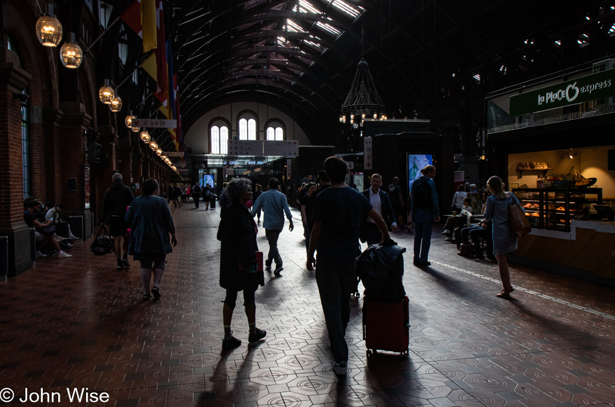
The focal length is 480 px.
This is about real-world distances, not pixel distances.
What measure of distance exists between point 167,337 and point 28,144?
854cm

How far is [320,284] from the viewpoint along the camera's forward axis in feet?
11.3

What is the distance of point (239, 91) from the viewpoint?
5259cm

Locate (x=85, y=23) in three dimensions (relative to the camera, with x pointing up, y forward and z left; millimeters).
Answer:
(5392, 14227, 6651)

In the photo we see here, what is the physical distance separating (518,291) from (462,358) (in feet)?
8.92

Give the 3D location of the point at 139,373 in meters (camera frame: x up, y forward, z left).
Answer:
(-1.22, 3.42, 1.21)

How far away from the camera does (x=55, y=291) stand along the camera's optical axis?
20.2 feet

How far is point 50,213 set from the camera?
31.1 ft

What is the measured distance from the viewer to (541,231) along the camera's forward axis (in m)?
7.70

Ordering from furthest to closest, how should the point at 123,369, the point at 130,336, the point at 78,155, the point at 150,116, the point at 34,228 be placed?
the point at 150,116
the point at 78,155
the point at 34,228
the point at 130,336
the point at 123,369

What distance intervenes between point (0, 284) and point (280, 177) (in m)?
25.7

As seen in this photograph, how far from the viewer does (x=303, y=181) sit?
86.6ft

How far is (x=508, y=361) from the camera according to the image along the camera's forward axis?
3.60 metres

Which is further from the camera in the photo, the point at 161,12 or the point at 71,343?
the point at 161,12

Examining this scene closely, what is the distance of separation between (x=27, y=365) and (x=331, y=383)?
2307 millimetres

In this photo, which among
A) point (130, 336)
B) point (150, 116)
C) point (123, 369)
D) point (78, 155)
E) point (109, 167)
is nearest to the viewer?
point (123, 369)

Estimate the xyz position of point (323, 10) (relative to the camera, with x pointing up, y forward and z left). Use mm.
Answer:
(11692, 28875, -963)

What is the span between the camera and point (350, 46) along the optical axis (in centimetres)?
3216

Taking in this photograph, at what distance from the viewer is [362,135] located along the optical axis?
1767 cm

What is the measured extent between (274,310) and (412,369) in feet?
6.65

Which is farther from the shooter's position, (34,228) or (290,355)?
(34,228)

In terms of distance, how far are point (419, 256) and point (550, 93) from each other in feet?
11.4

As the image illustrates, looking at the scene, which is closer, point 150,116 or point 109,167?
point 109,167
